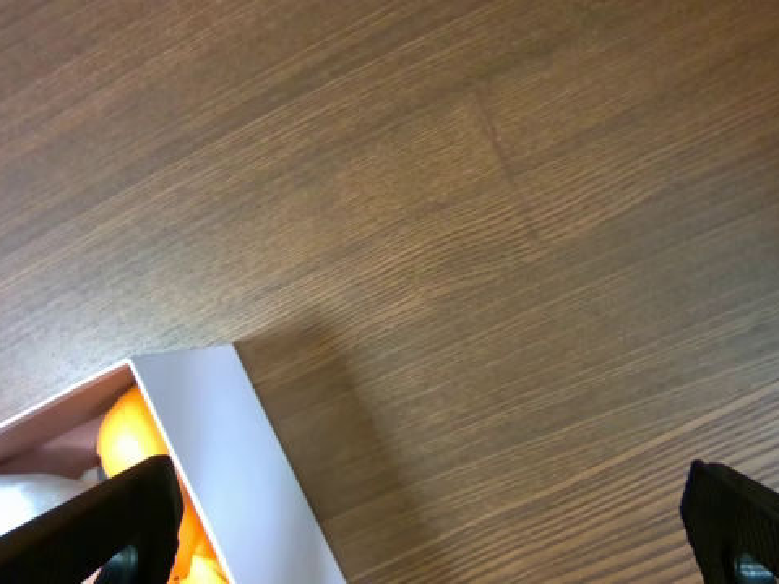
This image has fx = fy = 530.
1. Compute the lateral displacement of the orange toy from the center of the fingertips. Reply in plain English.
Best guess: 6.0 inches left.
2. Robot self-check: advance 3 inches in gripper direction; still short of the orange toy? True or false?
True.
